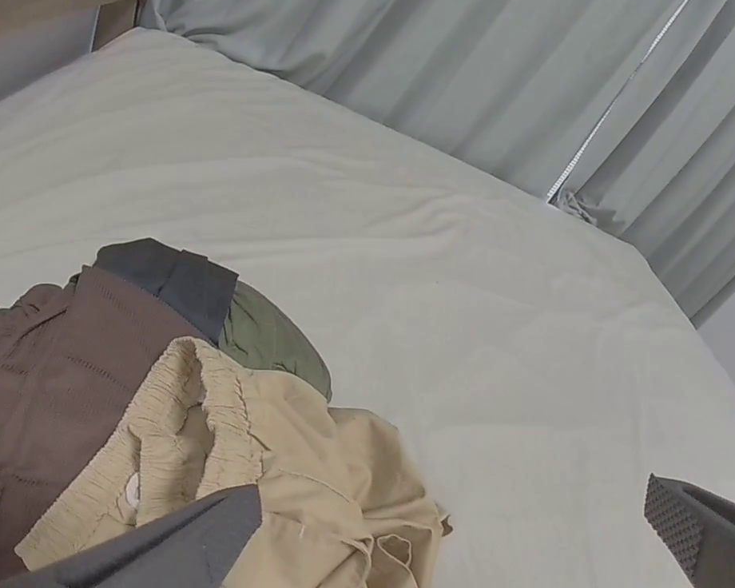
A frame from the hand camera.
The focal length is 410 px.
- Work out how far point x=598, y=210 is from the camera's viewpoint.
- Approx. 1411 millimetres.
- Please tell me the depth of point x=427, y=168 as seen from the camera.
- Approx. 1078 millimetres.
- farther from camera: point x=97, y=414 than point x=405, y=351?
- No.
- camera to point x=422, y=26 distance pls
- Approx. 1014 millimetres.
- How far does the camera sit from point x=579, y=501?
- Approx. 450 millimetres.
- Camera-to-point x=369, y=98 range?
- Approx. 1158 millimetres.
